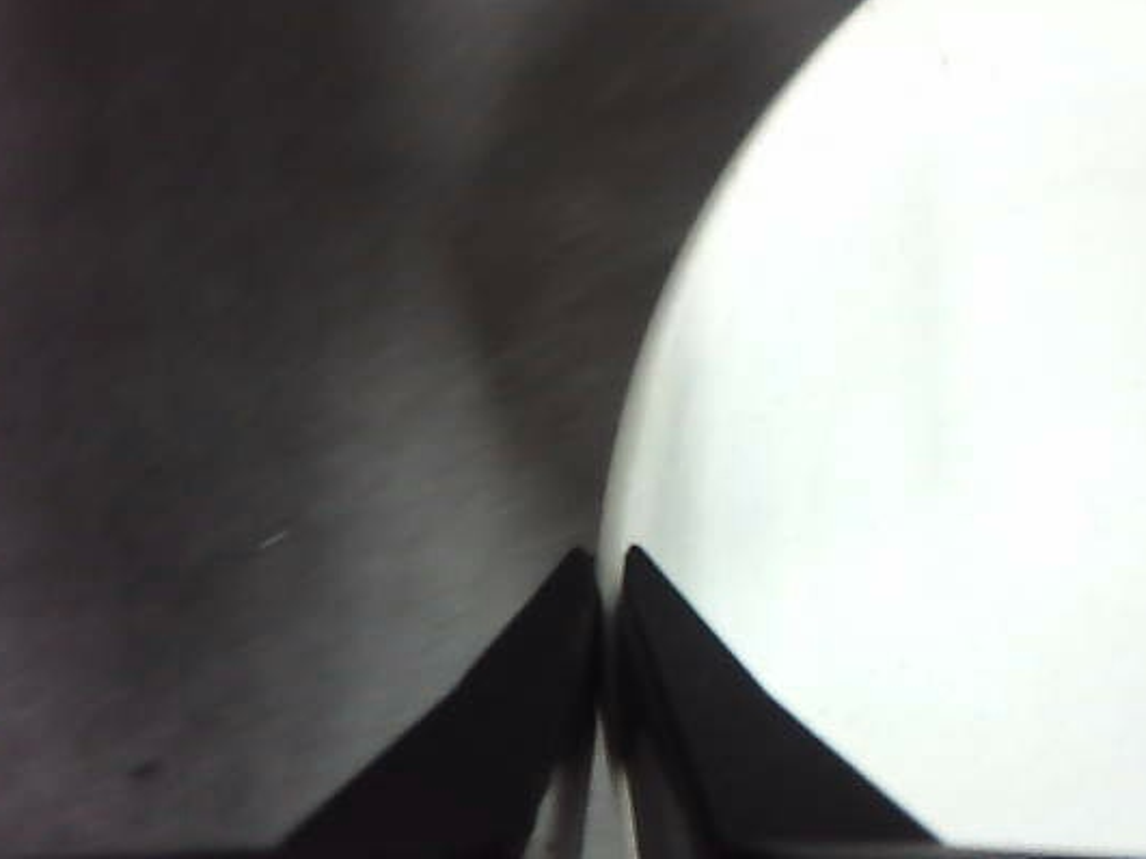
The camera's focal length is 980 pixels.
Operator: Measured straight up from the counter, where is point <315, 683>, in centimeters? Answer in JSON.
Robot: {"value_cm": 0.0}
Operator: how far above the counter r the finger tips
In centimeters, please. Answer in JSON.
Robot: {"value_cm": 9.4}
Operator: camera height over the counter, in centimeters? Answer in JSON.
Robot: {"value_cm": 21.2}
